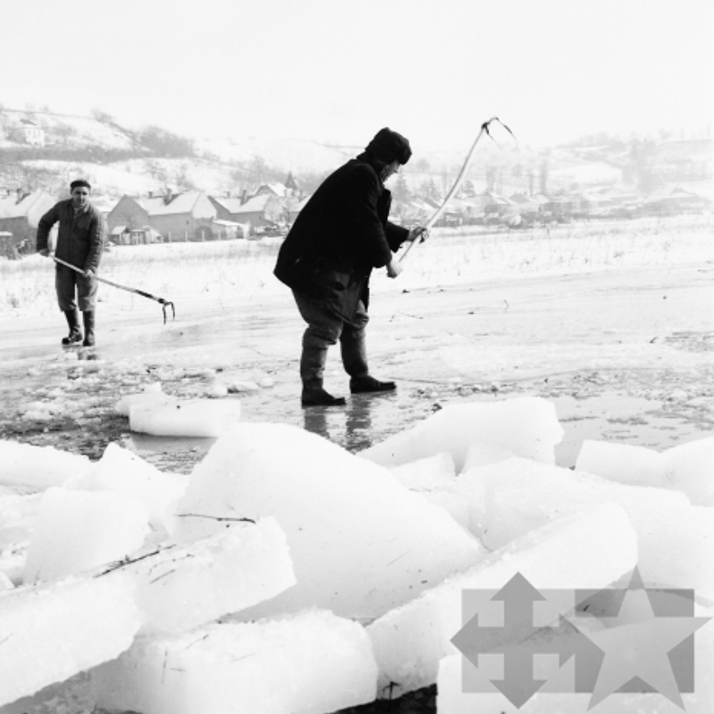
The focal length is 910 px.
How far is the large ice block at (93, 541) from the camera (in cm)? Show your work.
Endpoints: (30, 535), (147, 535)
Actual span ≈ 27.0 cm
Span in the image = 147 - 30 = 117 px
Depth = focal length · actual span / span in the image = 910 · 27.0 / 117 = 210.0 cm
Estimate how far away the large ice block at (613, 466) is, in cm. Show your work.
Endpoints: (577, 457), (661, 469)
Actual span ≈ 28.2 cm
Span in the image = √((661 - 577)² + (469 - 457)²) = 85 px
Depth = focal length · actual span / span in the image = 910 · 28.2 / 85 = 301.9 cm
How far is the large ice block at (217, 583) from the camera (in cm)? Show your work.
Endpoints: (137, 605), (288, 547)
Actual span ≈ 28.6 cm
Span in the image = √((288 - 137)² + (605 - 547)²) = 162 px
Depth = focal length · actual span / span in the image = 910 · 28.6 / 162 = 160.7 cm
